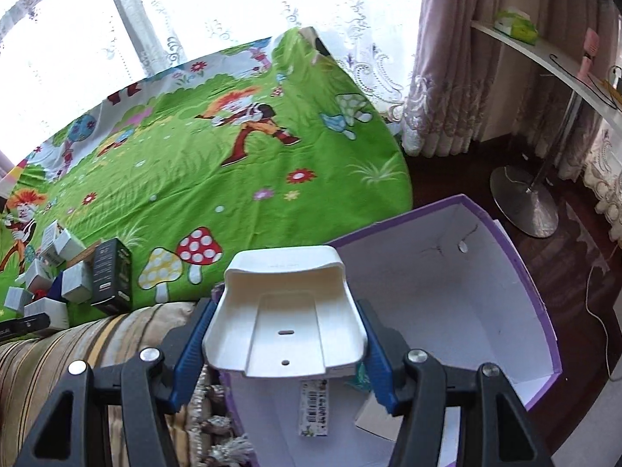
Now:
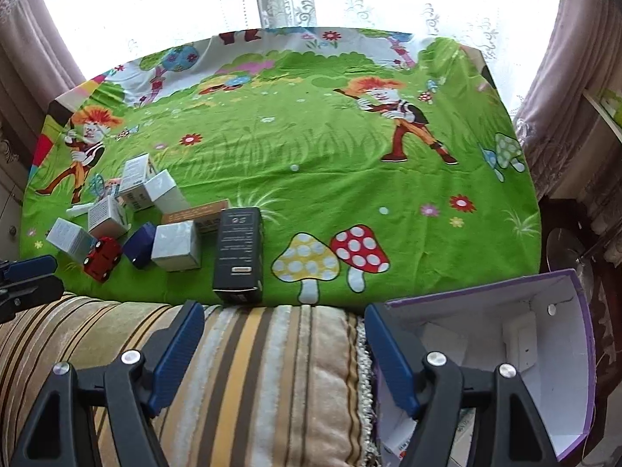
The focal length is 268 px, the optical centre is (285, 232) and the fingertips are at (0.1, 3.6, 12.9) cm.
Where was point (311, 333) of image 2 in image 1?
[149, 322]
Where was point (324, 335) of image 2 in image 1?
[160, 322]
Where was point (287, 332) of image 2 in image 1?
[131, 325]
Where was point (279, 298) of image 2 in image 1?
[142, 303]
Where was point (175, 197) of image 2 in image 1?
[73, 247]
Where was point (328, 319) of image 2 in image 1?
[169, 310]
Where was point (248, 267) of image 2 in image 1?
[109, 283]
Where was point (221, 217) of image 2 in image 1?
[96, 252]
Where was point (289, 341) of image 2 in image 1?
[130, 330]
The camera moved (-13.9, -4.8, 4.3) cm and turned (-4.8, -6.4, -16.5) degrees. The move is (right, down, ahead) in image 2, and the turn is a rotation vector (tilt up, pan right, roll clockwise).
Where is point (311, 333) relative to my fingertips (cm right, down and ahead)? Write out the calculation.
Match in image 1: (149, 322)
Lens distortion: too large to triangulate
Estimated depth ≈ 19.2 cm
Right of the camera ≈ 2.0 cm
Down from the camera ≈ 7.7 cm
From the fingertips = (right, down, depth) - fingertips = (2.0, 7.7, 19.2) - (0.1, 3.6, 12.9) = (1.9, 4.1, 6.3) cm
Would closing now pinch that exact spot? no
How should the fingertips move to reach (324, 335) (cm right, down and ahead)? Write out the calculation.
Match in image 1: (160, 322)
Lens distortion: too large to triangulate
Estimated depth ≈ 19.3 cm
Right of the camera ≈ 3.0 cm
Down from the camera ≈ 8.0 cm
From the fingertips = (right, down, depth) - fingertips = (3.0, 8.0, 19.3) - (0.1, 3.6, 12.9) = (2.9, 4.4, 6.4) cm
Would closing now pinch that exact spot? no
